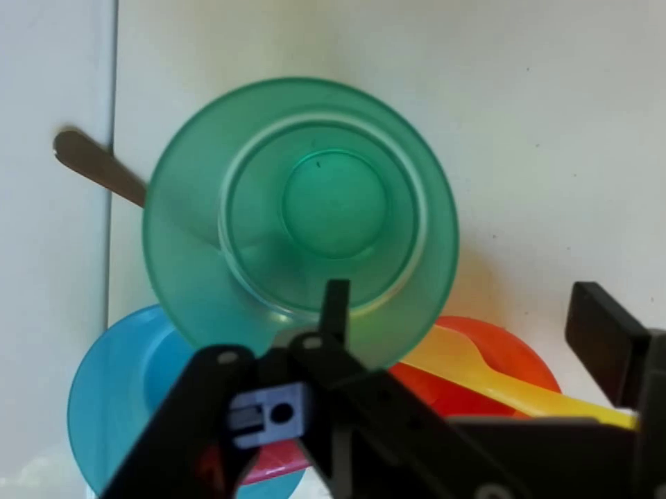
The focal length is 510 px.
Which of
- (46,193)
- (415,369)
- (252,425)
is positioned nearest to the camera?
(252,425)

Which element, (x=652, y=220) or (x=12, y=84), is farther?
(x=12, y=84)

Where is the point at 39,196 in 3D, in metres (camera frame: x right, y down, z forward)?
(-0.161, -0.029, 0.290)

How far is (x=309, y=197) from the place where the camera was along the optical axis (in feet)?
0.891

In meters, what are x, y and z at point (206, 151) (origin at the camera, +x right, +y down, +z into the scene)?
(-0.038, -0.029, 0.155)

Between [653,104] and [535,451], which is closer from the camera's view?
[535,451]

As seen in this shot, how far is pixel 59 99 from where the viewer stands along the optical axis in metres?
0.284

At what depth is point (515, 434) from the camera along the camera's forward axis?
9.1 cm

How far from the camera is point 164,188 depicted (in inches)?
5.78

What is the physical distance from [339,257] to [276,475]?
0.363ft

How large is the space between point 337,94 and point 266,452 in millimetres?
146

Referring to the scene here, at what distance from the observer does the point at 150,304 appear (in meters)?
0.295

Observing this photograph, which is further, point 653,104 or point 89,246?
point 89,246

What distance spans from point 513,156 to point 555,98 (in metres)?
0.036

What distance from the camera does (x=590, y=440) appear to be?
8.8cm

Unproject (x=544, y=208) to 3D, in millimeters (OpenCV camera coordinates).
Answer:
(113, -22, 266)

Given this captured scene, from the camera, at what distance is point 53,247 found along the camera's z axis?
29.3cm

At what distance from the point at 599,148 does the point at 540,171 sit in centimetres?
3.2

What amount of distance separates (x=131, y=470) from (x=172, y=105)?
23.2 centimetres

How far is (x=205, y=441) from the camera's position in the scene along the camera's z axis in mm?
89

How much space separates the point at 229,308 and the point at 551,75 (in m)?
0.201

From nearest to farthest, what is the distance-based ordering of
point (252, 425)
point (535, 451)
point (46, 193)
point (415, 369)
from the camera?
1. point (535, 451)
2. point (252, 425)
3. point (415, 369)
4. point (46, 193)

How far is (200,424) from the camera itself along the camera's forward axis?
0.093 m
